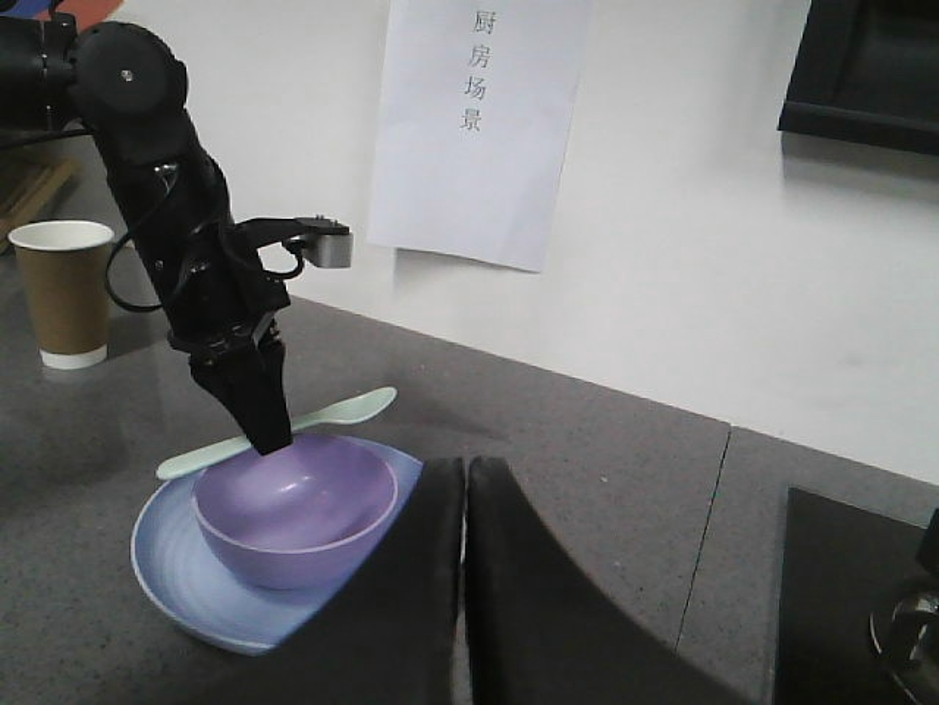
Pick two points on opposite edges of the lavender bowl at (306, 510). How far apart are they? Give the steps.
Physical span: about 13.0 cm
Edge pixels: (206, 540), (396, 484)
Apparent span = sqrt((396 - 206)^2 + (540 - 484)^2) = 198 px
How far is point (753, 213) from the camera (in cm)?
71.5
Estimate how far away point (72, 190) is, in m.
1.10
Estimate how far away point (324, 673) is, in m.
0.06
